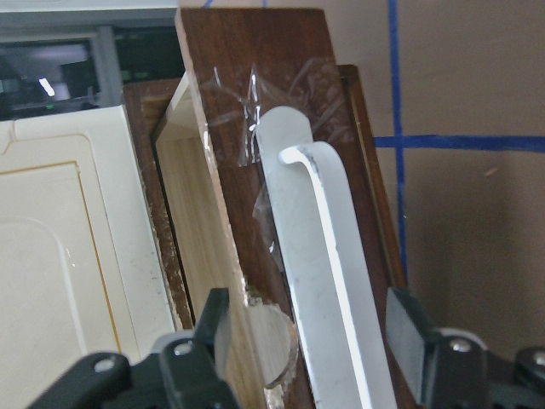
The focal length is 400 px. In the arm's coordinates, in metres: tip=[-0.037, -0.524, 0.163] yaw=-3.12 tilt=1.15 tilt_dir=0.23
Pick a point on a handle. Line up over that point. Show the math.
Handle: at (329, 281)
Where the gripper would land: (308, 299)
Error right in the image ≈ 0.005 m
Error up in the image ≈ 0.009 m
Image right, in the arm's axes = (cos(yaw), sin(yaw)) = (cos(-3.12), sin(-3.12)) = (-1.000, -0.022)
Image up, in the arm's axes = (-sin(yaw), cos(yaw)) = (0.022, -1.000)
Move = error right · image right + error up · image up = 0.005 · (-1.000, -0.022) + 0.009 · (0.022, -1.000) = (-0.005, -0.009) m
Goal = tip + move = (-0.037, -0.524) + (-0.005, -0.009) = (-0.042, -0.533) m
Length of the move = √((-0.005)² + (-0.009)²) = 0.010 m
Lined up already (within 0.02 m)? 0.010 < 0.02, so yes
